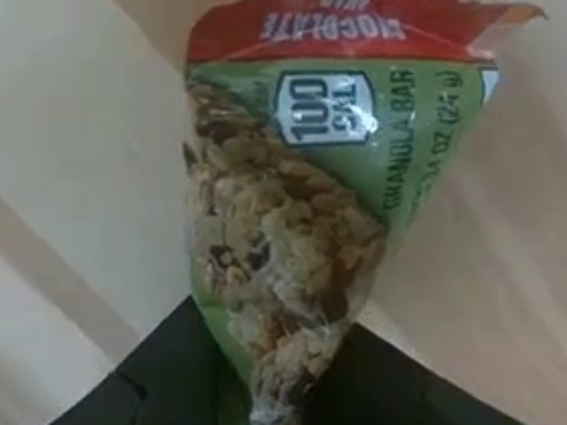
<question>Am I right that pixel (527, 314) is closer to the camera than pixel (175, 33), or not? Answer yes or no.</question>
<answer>no</answer>
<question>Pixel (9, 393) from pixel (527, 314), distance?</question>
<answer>8.9 centimeters</answer>
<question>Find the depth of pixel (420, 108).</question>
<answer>6.7 centimeters</answer>
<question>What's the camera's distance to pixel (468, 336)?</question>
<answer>11.1 centimeters</answer>
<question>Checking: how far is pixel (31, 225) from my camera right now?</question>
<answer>9.8 centimeters</answer>
